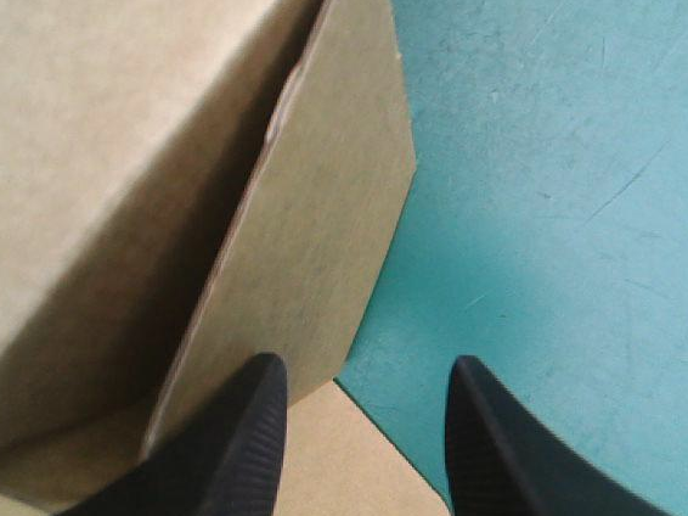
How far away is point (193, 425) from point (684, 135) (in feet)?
0.765

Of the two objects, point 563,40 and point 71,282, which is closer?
point 71,282

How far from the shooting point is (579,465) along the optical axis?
8.2 cm

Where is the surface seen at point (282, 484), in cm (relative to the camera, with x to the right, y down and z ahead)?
(-2.8, 10.5, 28.5)

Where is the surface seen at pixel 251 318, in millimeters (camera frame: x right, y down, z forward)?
(-18, 11, 114)

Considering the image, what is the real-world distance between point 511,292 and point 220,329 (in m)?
0.184

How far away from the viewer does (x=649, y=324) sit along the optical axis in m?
0.249

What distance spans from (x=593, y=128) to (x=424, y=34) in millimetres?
82

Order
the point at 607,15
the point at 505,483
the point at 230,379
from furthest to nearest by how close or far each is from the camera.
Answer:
the point at 607,15, the point at 230,379, the point at 505,483

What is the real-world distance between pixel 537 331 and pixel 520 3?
14.0cm

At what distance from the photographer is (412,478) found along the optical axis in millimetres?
273

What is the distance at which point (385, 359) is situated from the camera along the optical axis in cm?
27.3

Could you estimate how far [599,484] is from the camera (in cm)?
7.7

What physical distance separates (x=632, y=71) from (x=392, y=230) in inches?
4.67

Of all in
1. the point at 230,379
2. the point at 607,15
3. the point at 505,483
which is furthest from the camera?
the point at 607,15

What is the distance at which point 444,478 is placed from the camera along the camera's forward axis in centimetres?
27.0

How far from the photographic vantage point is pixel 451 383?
0.369 ft

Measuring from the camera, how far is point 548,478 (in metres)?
0.078

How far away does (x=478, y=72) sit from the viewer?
257 mm

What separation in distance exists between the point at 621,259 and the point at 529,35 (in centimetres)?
10.2

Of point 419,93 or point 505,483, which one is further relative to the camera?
point 419,93

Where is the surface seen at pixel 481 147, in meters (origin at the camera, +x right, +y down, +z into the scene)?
(0.060, -0.048, 0.258)

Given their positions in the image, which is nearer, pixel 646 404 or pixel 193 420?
pixel 193 420
